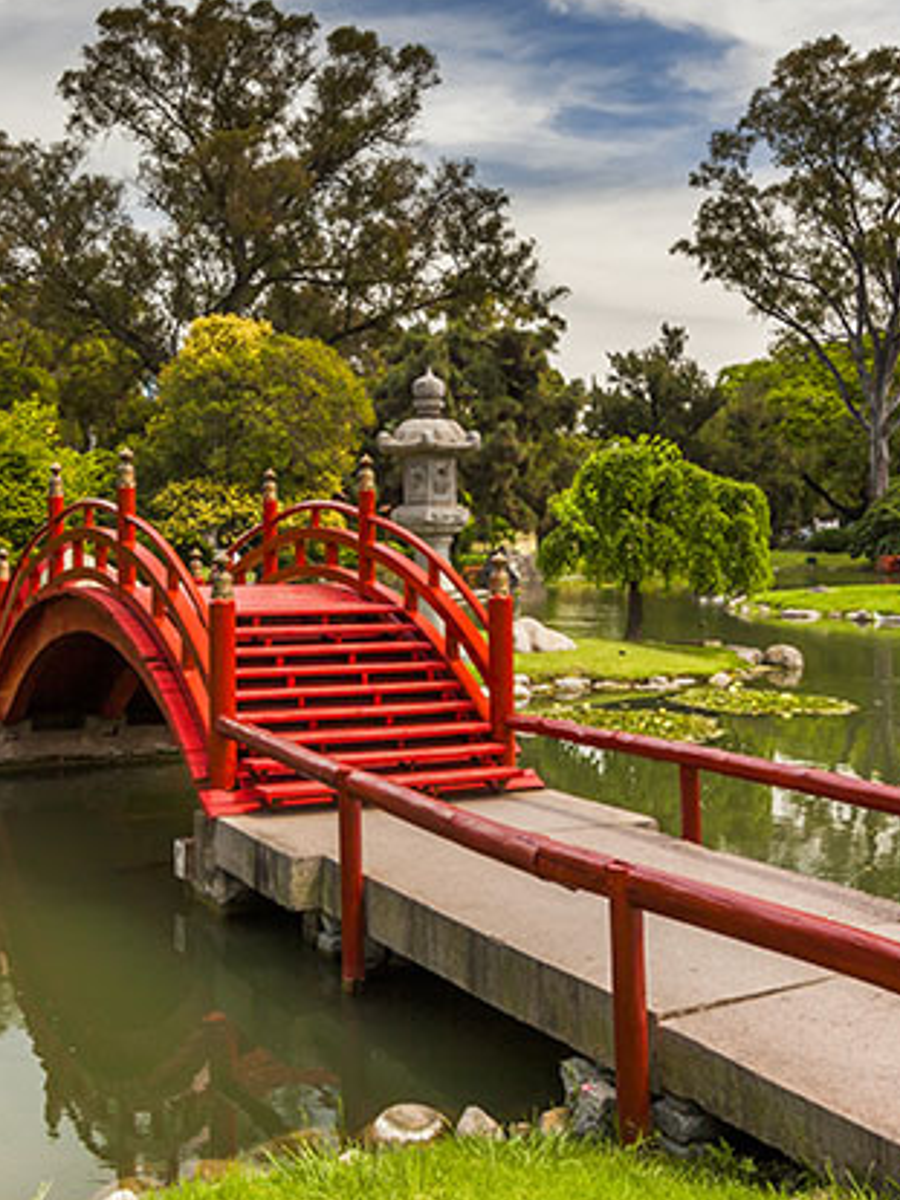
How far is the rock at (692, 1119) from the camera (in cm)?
427.0
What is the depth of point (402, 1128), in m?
4.938
